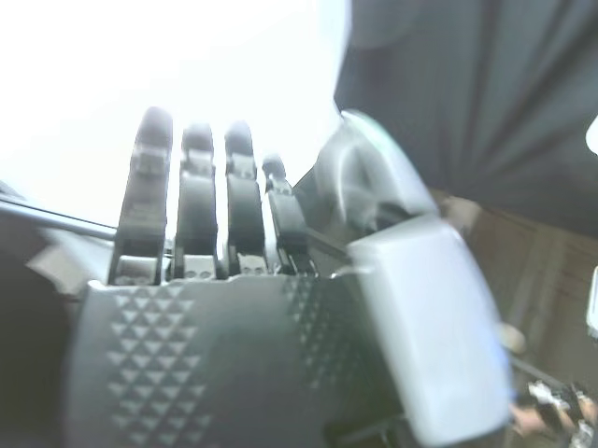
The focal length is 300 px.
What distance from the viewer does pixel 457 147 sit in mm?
867

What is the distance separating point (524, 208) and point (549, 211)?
0.07 metres

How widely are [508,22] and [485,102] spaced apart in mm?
182

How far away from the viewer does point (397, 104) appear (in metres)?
0.81

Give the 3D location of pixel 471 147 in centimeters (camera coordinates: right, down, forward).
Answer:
(49.9, -27.1, 85.3)

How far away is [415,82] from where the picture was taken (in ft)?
2.47

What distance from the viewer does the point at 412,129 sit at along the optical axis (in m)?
0.86

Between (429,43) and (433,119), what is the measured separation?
0.20 meters

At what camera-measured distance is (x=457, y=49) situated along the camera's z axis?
664 mm

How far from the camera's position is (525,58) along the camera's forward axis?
631mm

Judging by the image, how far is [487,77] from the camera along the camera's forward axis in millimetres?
687

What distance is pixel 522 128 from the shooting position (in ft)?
2.48

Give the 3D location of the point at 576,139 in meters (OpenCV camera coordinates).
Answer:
(0.709, -0.261, 0.722)

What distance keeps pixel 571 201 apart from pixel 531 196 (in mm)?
105

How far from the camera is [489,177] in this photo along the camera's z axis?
911mm

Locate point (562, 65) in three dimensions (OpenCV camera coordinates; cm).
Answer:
(58.3, -38.9, 61.6)
